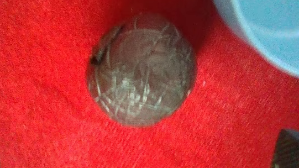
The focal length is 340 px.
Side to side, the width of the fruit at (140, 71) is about 53 millimeters.
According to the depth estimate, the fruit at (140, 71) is 156 millimeters from the camera.
